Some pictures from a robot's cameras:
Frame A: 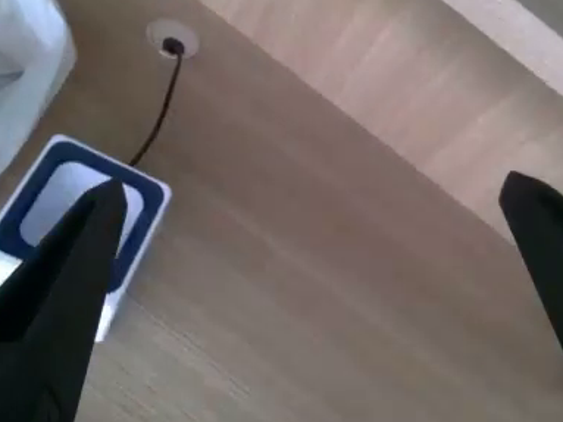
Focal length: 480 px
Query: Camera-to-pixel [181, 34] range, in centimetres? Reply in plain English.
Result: Its depth is about 54.6cm.
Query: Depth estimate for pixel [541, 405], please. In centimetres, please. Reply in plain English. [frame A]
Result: It's about 51.3cm away.
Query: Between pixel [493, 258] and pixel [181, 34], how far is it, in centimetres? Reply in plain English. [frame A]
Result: Straight line: 46.2cm.
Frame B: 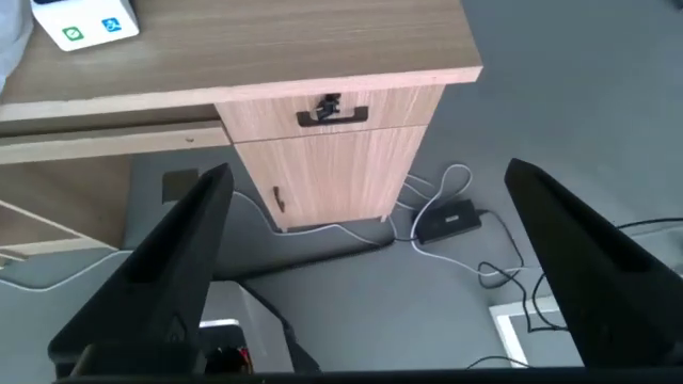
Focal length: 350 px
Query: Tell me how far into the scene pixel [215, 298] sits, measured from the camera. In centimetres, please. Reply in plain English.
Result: Estimated at 80.9cm.
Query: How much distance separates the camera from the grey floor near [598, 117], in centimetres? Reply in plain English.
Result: The camera is 137.6cm from the grey floor near [598, 117].
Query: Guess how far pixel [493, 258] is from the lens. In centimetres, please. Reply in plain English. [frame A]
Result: Its depth is about 59.8cm.
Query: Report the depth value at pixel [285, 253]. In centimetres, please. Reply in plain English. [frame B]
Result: The camera is 107.6cm from pixel [285, 253].
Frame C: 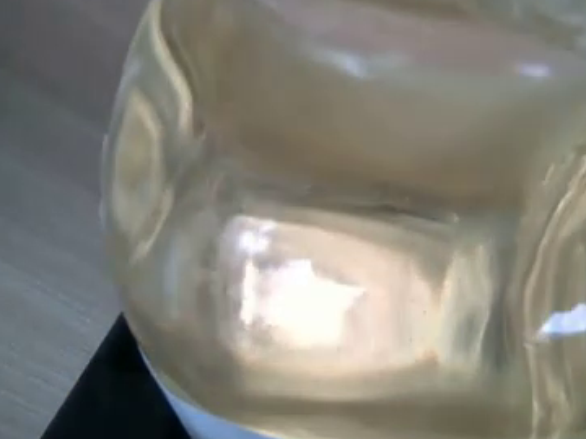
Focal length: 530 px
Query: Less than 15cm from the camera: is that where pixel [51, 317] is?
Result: nope
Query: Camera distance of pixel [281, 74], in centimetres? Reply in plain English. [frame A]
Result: 58.8cm or so.
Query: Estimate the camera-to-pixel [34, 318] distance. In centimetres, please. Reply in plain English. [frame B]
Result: I'd say 97.4cm.
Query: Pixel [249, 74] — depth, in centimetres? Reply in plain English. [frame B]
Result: It's about 43.9cm away.
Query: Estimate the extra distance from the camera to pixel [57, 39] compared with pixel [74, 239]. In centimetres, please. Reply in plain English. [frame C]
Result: by 7.2cm
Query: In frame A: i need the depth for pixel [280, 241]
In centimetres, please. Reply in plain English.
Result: Looks like 47.1cm.
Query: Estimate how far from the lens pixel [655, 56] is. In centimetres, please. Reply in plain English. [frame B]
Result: About 152.6cm.
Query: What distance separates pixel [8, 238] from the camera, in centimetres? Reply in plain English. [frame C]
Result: I'd estimate 36.6cm.
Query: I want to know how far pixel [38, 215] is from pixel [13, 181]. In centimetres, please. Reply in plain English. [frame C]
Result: approx 3.1cm
